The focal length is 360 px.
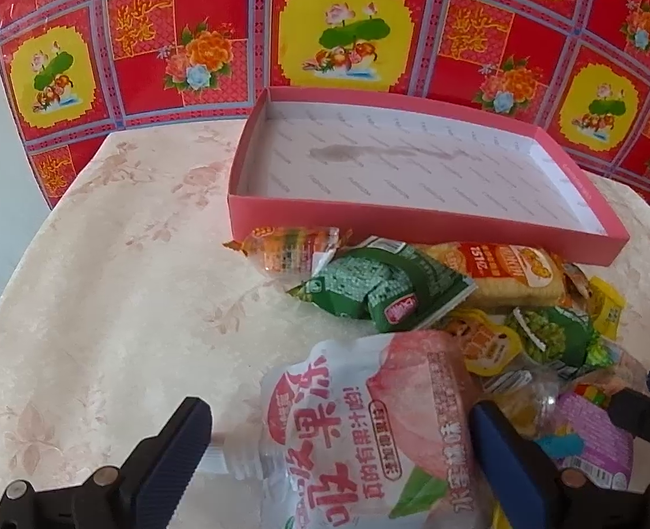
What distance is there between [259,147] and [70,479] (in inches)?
9.75

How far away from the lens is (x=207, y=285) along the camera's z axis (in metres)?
0.172

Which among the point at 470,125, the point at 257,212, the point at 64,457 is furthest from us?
the point at 470,125

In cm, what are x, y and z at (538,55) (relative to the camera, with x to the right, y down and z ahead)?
(20.6, -21.5, 25.7)

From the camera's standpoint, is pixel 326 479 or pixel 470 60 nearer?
pixel 326 479

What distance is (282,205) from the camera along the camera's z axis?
0.565ft

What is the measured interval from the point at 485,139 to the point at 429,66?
9.4 cm

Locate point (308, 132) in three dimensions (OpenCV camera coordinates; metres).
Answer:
(-0.015, -0.113, 0.287)

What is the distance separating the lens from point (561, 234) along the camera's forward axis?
0.614ft

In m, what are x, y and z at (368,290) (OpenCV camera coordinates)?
(0.017, 0.010, 0.138)

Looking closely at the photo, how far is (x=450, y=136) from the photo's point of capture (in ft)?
1.033

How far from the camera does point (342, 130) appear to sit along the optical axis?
0.967 feet

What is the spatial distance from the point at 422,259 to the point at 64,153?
1.293 ft

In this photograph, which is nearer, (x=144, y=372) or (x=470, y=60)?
(x=144, y=372)

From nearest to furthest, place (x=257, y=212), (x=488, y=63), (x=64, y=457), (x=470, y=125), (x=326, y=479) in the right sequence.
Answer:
(x=326, y=479), (x=64, y=457), (x=257, y=212), (x=488, y=63), (x=470, y=125)

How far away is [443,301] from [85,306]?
0.179 meters

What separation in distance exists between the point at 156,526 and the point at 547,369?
152 mm

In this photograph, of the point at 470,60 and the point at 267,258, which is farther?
the point at 470,60

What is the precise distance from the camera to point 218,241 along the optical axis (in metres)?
0.195

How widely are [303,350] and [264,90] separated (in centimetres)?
23.0

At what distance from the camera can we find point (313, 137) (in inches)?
11.10

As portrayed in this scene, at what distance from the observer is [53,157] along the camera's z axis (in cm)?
30.6

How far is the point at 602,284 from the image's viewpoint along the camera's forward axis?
6.98 inches
